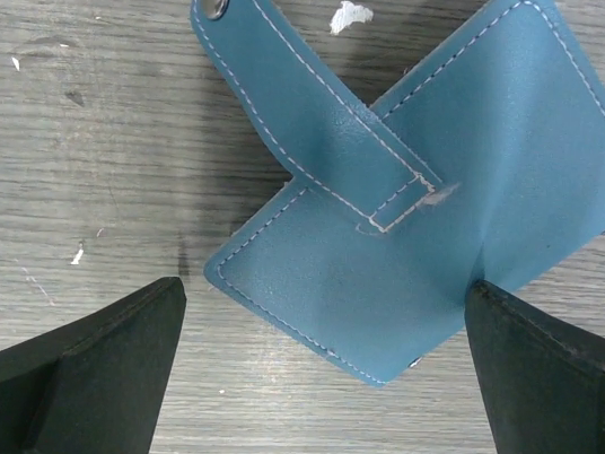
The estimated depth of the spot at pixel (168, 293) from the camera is 0.139 m.
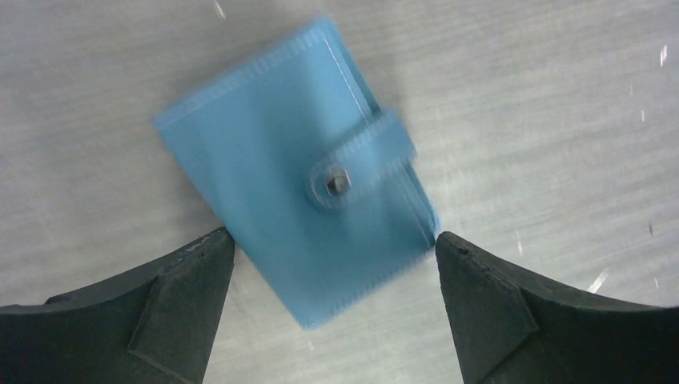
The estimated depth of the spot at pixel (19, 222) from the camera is 0.135 m.
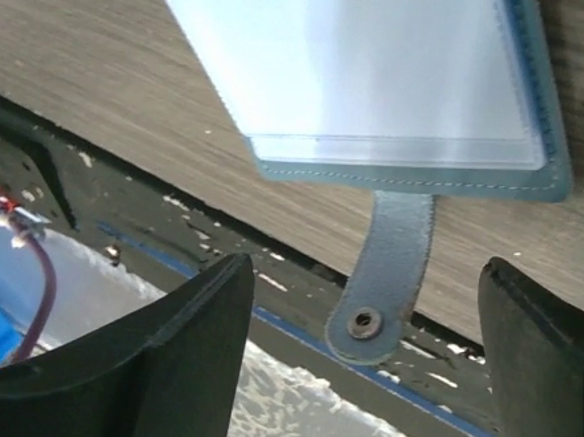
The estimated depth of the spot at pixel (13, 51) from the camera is 0.259 m.
